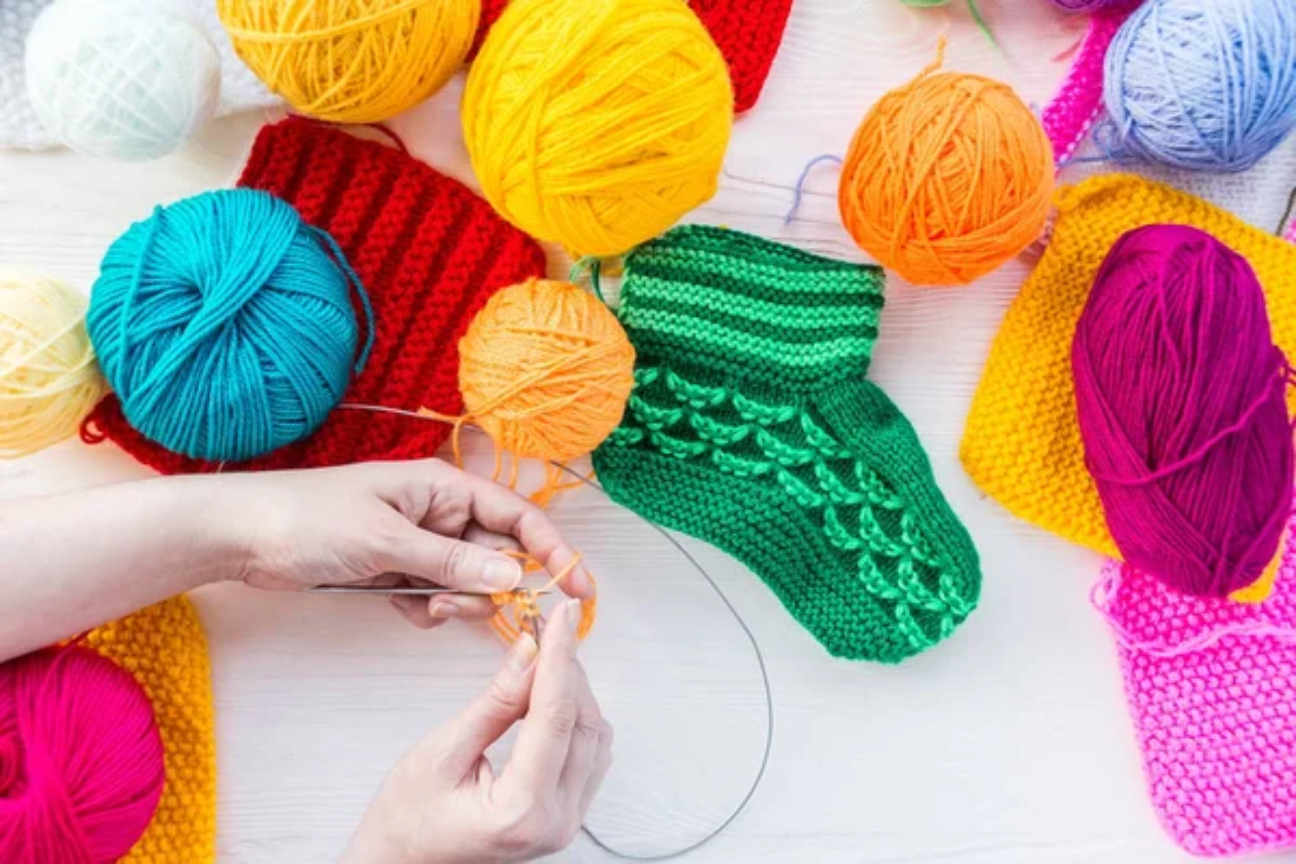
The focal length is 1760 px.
lens-to-green knitted sock at (785, 441) distance (centimeters): 76.3
the knitting needle at (396, 590) distance to camera (centimeters): 72.2
range to the magenta yarn ball at (1184, 411) (centimeters): 70.6
Euclidean distance the turquoise yarn ball at (227, 325) to pixel (359, 37) (centimeters): 12.5
the small orange yarn ball at (947, 178) depth value (centimeters): 70.2
